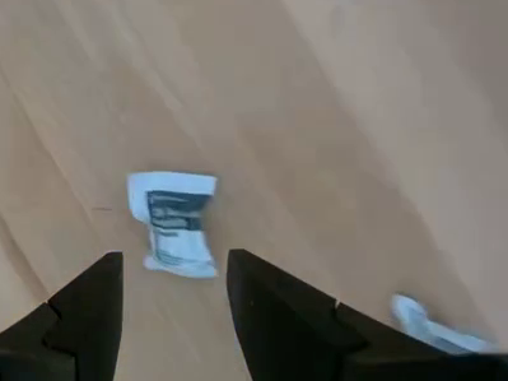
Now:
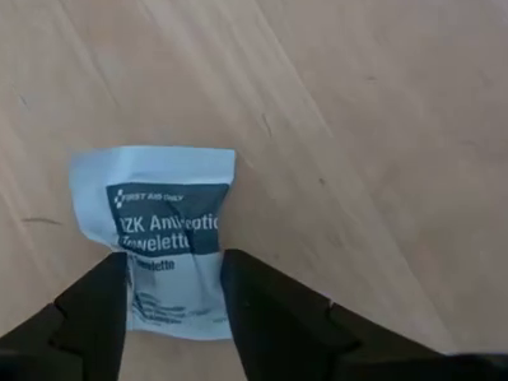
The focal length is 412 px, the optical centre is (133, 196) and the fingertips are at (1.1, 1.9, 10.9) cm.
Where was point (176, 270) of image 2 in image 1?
[179, 238]
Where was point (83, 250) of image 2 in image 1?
[125, 224]
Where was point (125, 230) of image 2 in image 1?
[153, 214]
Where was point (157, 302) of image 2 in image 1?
[168, 254]
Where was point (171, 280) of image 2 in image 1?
[176, 243]
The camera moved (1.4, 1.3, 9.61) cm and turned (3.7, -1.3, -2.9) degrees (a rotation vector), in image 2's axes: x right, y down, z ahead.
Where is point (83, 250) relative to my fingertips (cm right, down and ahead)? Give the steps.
Match in image 1: (125, 224)
Lens distortion: small
With the camera's turn undone = (125, 224) rotated by (-3.7, 1.3, 2.9) degrees = (132, 251)
Parallax in x = 132 − 83 = 49 px
Pixels from centre = 132 − 133 = -1 px
Depth = (focal length × move right − pixels from centre × move ahead) / parallax = (412 × 1.4 − (-1) × 9.61) / 49 = (576.8 − (-9.61)) / 49 = 586.41 / 49 = 12.0 cm
Right of the camera = (x − centre x) × depth / focal length = (83 − 133) × 12.0 / 412 = -1.5 cm
Down from the camera = (y − centre y) × depth / focal length = (250 − 196) × 12.0 / 412 = 1.6 cm
From the fingertips = (right, down, depth) − fingertips = (-1.5, 1.6, 12.0) − (1.1, 1.9, 10.9) = (-2.6, -0.3, 1.1) cm
Between the fingers? maybe
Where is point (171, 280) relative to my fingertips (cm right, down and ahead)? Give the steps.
Match in image 1: (176, 243)
Lens distortion: small, but the shift is too small to rely on once the turn is undone
Depth by eye ≈ 10.8 cm
Right of the camera = (x − centre x) × depth / focal length = (171 − 133) × 10.8 / 412 = 1.0 cm
Down from the camera = (y − centre y) × depth / focal length = (280 − 196) × 10.8 / 412 = 2.2 cm
From the fingertips = (right, down, depth) − fingertips = (1.0, 2.2, 10.8) − (1.1, 1.9, 10.9) = (-0.1, 0.3, -0.1) cm
Between the fingers? yes
